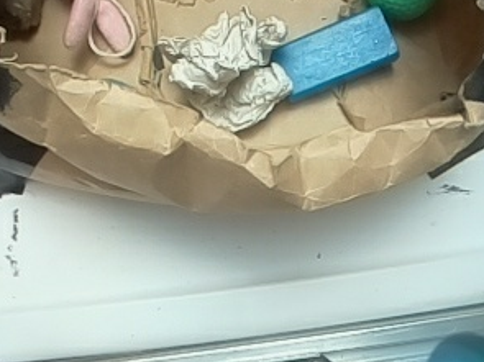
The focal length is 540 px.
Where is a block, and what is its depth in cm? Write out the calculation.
Pixel: (355, 46)
Opposite edges: (288, 75), (389, 31)
Size in pixels = sqrt((389 - 288)^2 + (75 - 31)^2) = 110 px
Physical size ≈ 5.6 cm
Depth = focal length * physical size / size in pixels = 540 * 5.6 / 110 = 27.5 cm
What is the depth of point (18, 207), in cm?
28.6
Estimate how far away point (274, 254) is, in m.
0.284
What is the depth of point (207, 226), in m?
0.285
